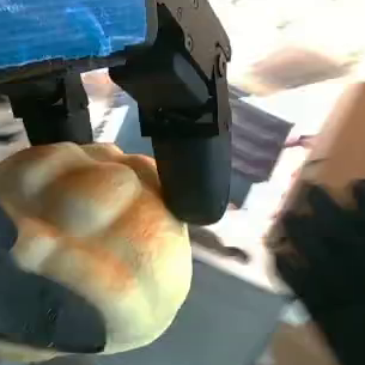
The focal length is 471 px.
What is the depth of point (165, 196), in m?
0.13
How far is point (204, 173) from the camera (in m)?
0.12
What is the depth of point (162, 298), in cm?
11.8
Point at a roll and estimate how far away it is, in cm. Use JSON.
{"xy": [86, 248], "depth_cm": 11.0}
